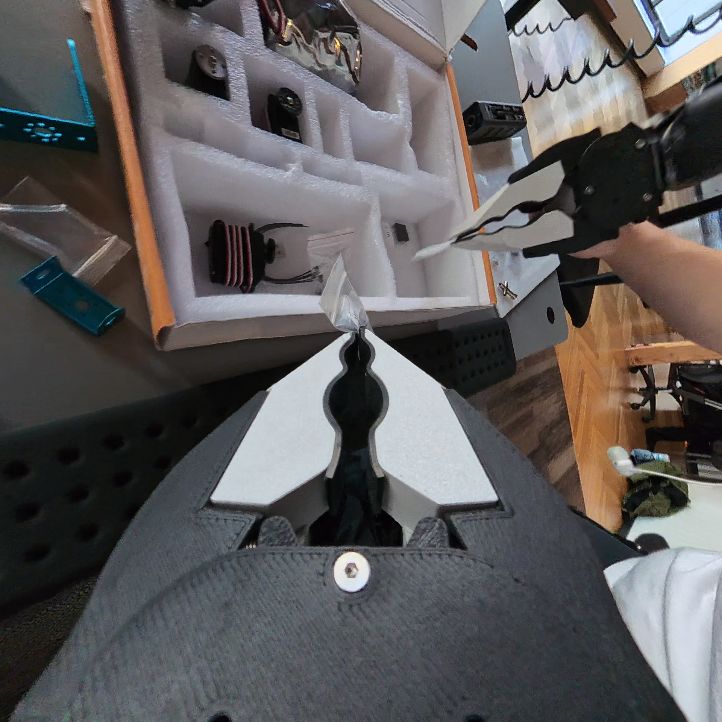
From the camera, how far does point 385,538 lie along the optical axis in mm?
400

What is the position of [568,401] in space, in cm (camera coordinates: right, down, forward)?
(157.3, 31.0, 230.2)

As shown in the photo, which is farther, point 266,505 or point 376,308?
point 376,308

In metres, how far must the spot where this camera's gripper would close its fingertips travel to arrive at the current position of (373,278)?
0.147

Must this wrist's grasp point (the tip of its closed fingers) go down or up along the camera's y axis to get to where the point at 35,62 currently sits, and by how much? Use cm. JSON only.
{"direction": "up", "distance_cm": 18.7}

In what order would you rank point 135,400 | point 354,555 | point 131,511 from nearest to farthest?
point 354,555
point 131,511
point 135,400

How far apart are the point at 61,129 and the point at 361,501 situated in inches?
17.23

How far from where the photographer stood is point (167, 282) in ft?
0.571

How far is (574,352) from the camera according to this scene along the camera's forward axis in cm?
245.6

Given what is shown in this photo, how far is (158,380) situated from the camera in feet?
0.741

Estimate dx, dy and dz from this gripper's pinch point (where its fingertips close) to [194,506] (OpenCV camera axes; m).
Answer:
(-0.035, 0.045, -0.089)

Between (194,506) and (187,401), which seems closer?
(194,506)

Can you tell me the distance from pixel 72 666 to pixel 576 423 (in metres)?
2.905

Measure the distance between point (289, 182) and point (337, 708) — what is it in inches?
10.55

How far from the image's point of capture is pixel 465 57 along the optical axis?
539mm

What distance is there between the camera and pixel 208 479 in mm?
69

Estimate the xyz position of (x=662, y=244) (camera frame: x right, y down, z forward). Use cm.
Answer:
(32.6, -12.5, 32.7)

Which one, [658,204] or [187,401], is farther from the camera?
[658,204]

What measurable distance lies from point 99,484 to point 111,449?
0.82 inches

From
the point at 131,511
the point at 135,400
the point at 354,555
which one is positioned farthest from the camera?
the point at 135,400

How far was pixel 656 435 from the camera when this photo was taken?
335.2cm

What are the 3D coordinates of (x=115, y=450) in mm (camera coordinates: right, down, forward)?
(-156, 57, 192)

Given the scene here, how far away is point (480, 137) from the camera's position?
52.1 centimetres

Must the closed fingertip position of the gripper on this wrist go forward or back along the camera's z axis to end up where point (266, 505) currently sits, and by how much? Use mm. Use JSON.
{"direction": "back", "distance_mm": 89}

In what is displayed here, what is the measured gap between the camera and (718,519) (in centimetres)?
255.3

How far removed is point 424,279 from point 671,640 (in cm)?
41.9

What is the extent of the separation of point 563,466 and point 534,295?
2116mm
